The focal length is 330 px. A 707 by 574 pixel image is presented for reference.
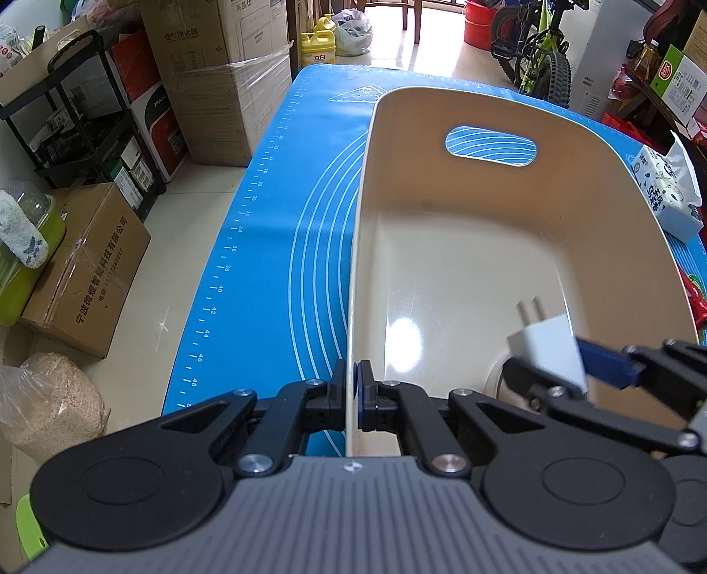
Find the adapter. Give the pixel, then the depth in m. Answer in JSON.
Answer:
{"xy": [548, 353], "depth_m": 0.144}

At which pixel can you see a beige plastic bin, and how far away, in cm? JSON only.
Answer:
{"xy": [486, 230], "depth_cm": 28.1}

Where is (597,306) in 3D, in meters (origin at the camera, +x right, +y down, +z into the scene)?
(0.202, 0.014, 0.218)

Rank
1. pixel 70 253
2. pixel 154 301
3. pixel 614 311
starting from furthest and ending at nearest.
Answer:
pixel 154 301 → pixel 70 253 → pixel 614 311

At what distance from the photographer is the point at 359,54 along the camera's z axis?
138.2cm

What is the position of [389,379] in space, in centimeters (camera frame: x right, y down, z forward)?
(2.5, 6.1, 22.0)

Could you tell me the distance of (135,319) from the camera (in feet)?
2.333

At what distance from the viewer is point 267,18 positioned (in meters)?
0.688

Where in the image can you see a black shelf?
[89, 124]

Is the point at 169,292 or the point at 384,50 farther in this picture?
the point at 384,50

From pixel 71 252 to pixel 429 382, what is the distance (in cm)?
77.7

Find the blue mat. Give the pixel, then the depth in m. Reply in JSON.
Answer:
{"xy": [274, 247], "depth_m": 0.270}

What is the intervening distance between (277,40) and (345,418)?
1.110 m

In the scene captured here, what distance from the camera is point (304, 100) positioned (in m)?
0.384

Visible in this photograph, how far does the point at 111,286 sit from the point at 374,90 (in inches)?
29.46

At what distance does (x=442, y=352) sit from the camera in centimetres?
23.0

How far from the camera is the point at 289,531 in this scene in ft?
0.130

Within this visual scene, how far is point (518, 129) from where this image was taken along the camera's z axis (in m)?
0.216

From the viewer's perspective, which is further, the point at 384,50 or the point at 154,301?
the point at 384,50

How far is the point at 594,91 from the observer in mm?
966
